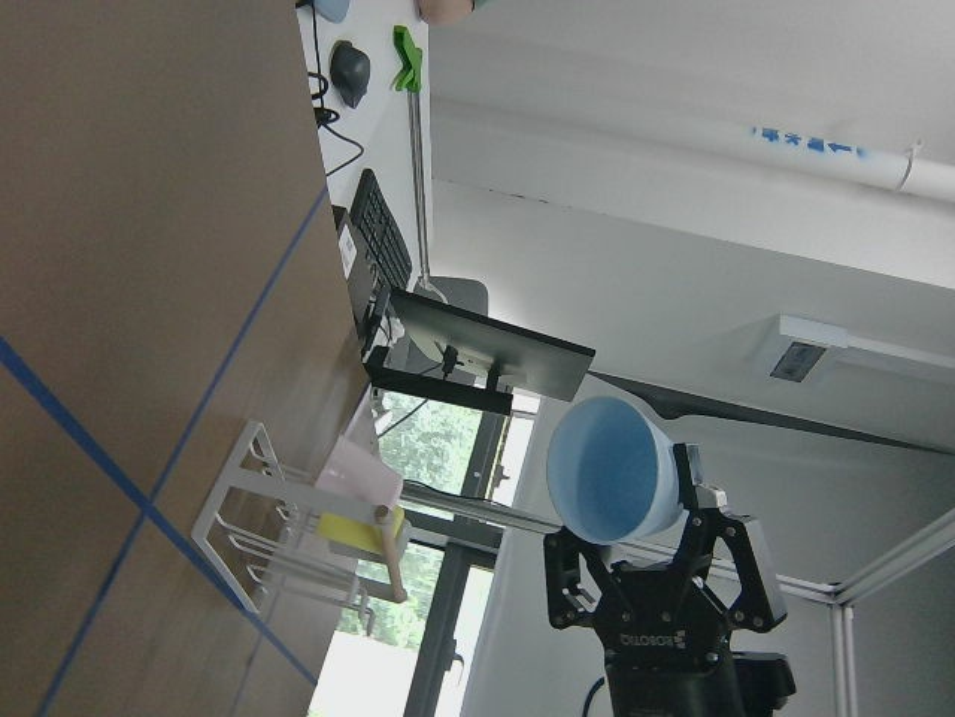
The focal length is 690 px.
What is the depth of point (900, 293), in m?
2.293
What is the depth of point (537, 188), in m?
2.391
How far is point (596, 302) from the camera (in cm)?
271.4
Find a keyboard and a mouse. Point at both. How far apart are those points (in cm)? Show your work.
Keyboard: pixel (369, 212), depth ≈ 122.0 cm
Mouse: pixel (349, 73), depth ≈ 97.6 cm
Difference in the image plane ≈ 14.3 cm
Depth difference = 122.0 − 97.6 = 24.4 cm
Distance = √(difference in the image plane² + depth difference²) = √(14.3² + 24.4²) = 28.3 cm
